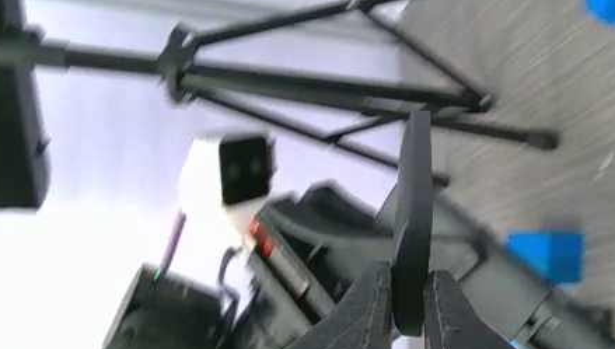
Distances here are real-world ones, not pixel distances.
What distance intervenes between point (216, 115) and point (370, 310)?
0.793m

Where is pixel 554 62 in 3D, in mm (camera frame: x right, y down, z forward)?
(210, -96, 494)

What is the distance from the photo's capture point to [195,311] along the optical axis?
0.374 m

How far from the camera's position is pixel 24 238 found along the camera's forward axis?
2.644 ft

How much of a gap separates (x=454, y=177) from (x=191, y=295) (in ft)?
1.265

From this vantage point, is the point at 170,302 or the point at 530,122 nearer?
the point at 170,302

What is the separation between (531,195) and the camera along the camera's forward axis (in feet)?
1.682

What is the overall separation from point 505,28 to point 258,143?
331 millimetres

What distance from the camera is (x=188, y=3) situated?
0.921 metres

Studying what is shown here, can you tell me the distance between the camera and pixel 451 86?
0.713 m

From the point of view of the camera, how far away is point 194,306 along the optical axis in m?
0.376

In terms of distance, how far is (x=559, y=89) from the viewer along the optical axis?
482 millimetres

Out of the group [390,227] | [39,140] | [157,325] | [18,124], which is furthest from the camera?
[39,140]

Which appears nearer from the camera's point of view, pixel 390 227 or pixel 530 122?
pixel 390 227

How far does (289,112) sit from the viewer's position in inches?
35.54

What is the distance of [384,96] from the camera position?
0.553 m

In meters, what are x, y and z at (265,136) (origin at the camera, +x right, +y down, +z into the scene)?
(-0.023, -0.022, 0.373)

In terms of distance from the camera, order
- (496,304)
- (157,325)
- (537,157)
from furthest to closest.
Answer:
1. (537,157)
2. (157,325)
3. (496,304)

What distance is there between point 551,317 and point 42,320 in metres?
0.685

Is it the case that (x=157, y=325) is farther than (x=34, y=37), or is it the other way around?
(x=34, y=37)

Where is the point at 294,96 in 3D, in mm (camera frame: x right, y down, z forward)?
(-8, -65, 524)

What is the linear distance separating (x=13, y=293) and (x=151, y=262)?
15.7 cm

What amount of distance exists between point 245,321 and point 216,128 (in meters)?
0.537
